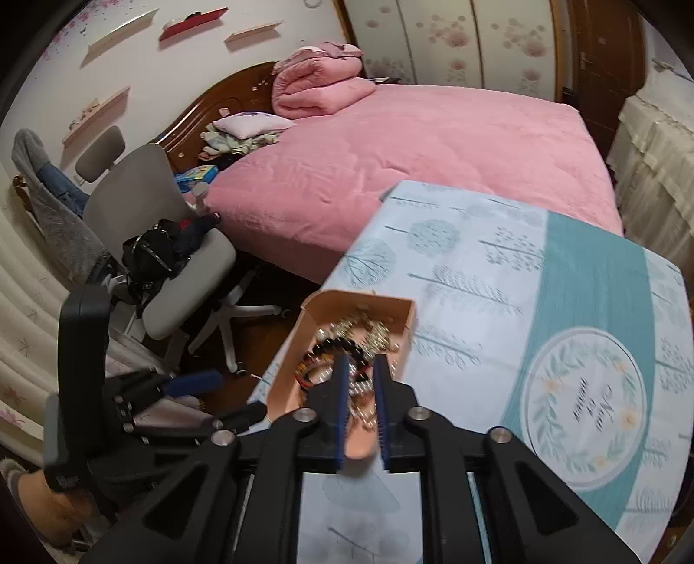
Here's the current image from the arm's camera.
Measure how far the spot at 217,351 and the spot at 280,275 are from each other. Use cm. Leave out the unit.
51.6
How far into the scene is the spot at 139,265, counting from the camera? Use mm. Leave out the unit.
752
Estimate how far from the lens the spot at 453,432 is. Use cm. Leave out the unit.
6.8
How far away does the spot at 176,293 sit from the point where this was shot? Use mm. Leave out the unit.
812
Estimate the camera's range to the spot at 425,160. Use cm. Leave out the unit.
77.8
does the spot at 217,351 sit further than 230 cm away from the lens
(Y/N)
N
